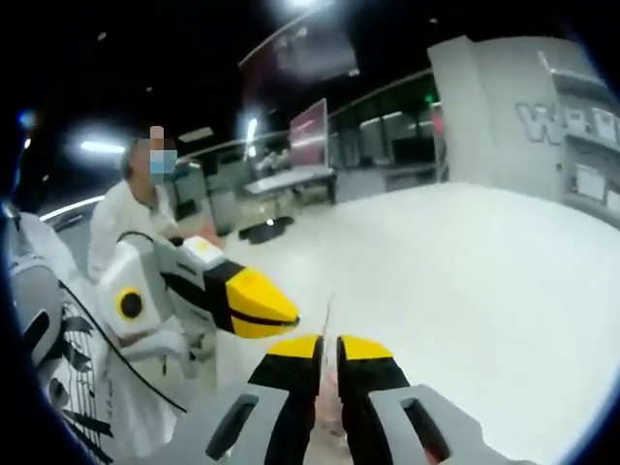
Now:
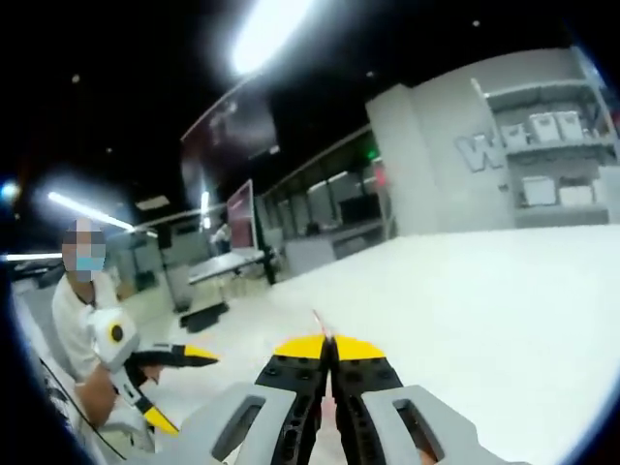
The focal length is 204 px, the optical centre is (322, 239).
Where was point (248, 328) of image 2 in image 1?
[320, 239]
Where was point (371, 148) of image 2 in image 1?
[430, 93]
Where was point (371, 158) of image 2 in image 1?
[429, 102]
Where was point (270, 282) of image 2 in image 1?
[331, 202]
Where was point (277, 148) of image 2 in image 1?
[356, 71]
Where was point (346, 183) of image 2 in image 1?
[400, 123]
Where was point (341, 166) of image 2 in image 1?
[396, 105]
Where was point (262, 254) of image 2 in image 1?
[331, 171]
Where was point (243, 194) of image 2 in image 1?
[315, 113]
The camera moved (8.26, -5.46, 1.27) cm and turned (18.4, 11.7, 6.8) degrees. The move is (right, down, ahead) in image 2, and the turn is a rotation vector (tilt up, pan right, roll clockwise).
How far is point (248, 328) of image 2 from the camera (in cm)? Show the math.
Match in image 1: (320, 239)
Lens distortion: too large to triangulate
Estimated depth ≈ 41.8 cm
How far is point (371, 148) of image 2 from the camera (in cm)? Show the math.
Match in image 1: (430, 93)
Lens distortion: too large to triangulate
Estimated depth ≈ 360.6 cm
